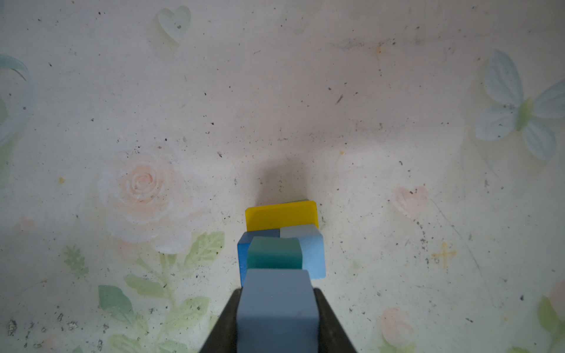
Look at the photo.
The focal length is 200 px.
Would pixel (x=247, y=331) be farther from the viewpoint than pixel (x=185, y=286)?
[1] Yes [2] No
[2]
distance camera pixel (x=395, y=312)
[1] 0.580 metres [2] 0.215 metres [3] 0.353 metres [4] 0.131 metres
[2]
Is pixel (x=131, y=23) more distant from the camera than 0.4 metres?
[1] Yes [2] No
[2]
What distance separates pixel (x=241, y=166) from the camera?
[1] 0.207 metres [2] 0.717 metres [3] 1.334 metres [4] 0.386 metres
[1]
For this image, determine the depth of pixel (x=362, y=292).
[1] 0.026 metres [2] 0.106 metres [3] 0.052 metres [4] 0.214 metres
[4]
Let me know the depth of pixel (x=291, y=153).
[1] 0.206 metres [2] 0.100 metres
[1]
From pixel (x=185, y=286), how far is pixel (x=362, y=292)?
[1] 0.193 metres [2] 0.395 metres
[1]
